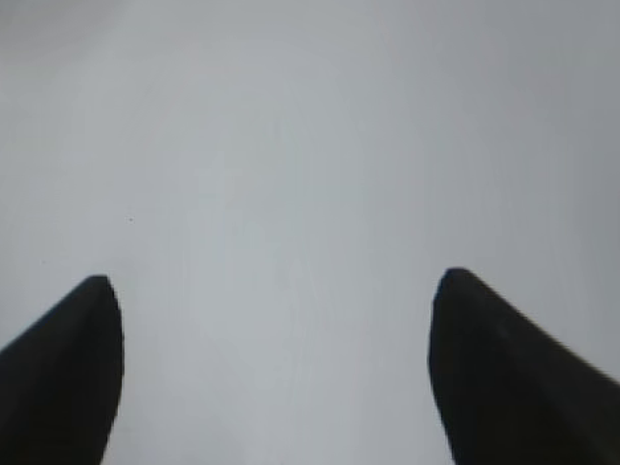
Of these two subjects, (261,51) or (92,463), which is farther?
(261,51)

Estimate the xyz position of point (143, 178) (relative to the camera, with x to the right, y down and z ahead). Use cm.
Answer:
(-9.8, -3.2, 37.7)

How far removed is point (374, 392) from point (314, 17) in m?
0.272

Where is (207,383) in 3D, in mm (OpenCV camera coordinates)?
(-50, 72, 317)

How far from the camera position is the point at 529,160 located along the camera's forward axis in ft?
1.314

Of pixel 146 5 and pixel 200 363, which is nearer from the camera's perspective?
pixel 200 363

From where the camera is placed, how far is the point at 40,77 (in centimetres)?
41.5

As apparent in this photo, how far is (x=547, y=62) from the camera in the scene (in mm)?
448

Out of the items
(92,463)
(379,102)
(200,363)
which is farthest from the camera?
(379,102)

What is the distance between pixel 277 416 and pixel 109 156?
183mm

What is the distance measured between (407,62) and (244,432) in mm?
265

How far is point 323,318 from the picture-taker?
1.110ft

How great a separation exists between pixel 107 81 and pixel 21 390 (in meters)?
0.367

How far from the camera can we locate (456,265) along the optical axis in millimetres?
359

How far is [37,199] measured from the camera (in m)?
0.365

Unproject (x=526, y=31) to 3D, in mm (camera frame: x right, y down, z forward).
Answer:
(155, -144, 465)

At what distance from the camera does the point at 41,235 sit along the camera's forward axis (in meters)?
0.353

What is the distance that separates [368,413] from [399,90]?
213 millimetres

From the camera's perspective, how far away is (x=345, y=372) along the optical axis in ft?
1.062

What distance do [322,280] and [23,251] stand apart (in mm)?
162

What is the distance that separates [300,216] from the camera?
0.370 meters

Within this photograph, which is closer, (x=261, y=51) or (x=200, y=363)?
(x=200, y=363)

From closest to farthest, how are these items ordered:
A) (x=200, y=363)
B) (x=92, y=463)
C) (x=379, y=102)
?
(x=92, y=463) < (x=200, y=363) < (x=379, y=102)
